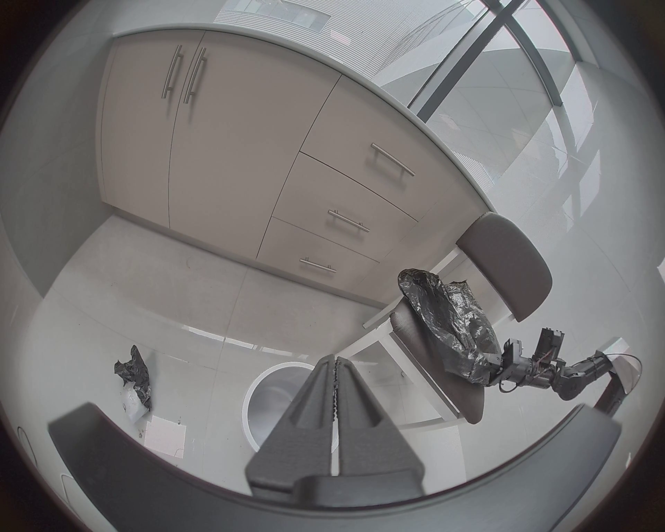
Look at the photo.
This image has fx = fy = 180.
Which has the larger depth value, the spot at pixel (364, 303) or the spot at pixel (268, 426)?
=> The spot at pixel (364, 303).
How far from the camera would you say the spot at pixel (211, 165) is?
=> 16.1 inches.
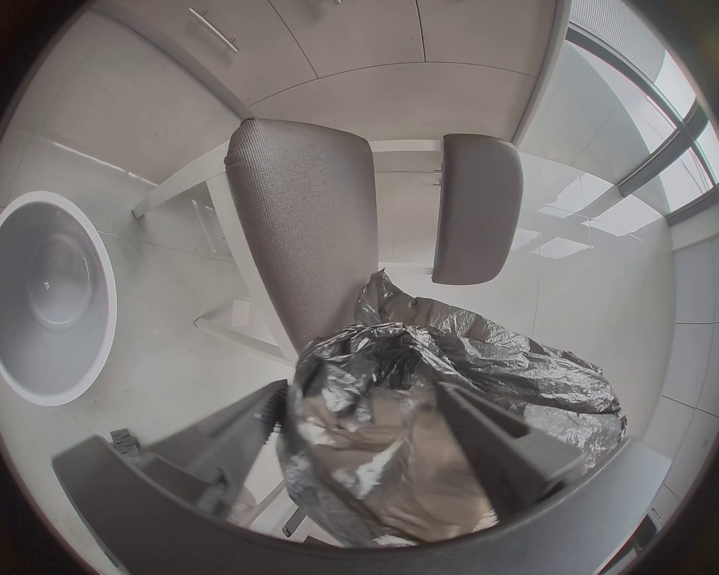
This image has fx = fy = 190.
Which has the larger depth value, the spot at pixel (340, 268) or the spot at pixel (488, 269)?
=> The spot at pixel (488, 269).
How far from the camera would you say the spot at pixel (349, 109) is?
=> 14.7 inches.
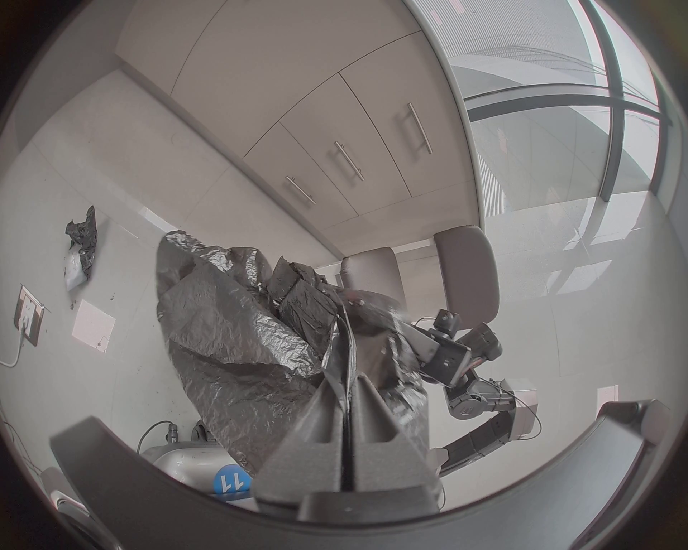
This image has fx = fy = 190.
Which has the larger depth value, the spot at pixel (330, 183) or the spot at pixel (490, 225)?
=> The spot at pixel (490, 225).
How far from the camera would you say the spot at pixel (457, 257) is?
=> 23.7 inches.
